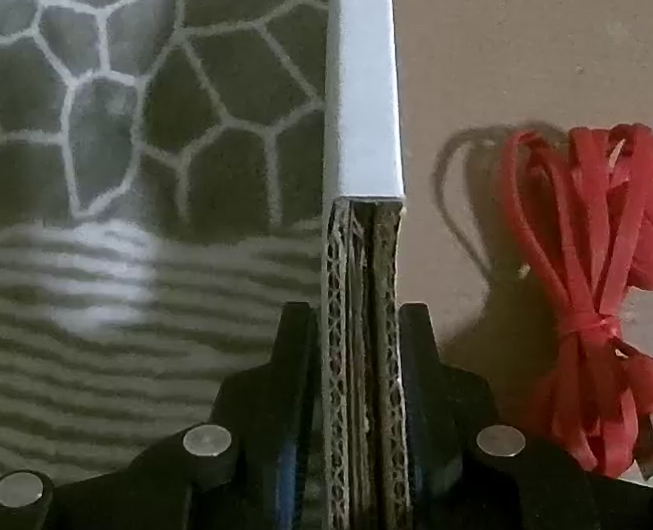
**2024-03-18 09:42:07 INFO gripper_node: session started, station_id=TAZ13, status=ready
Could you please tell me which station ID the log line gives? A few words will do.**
The station ID is TAZ13.

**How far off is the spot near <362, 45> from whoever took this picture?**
3.4 in from the camera.

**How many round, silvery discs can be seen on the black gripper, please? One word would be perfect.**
Three

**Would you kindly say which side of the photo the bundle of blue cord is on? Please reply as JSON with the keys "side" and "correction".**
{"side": "right", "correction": "The bundled cord is red, not blue."}

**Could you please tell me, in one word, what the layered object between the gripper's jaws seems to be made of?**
Cardboard

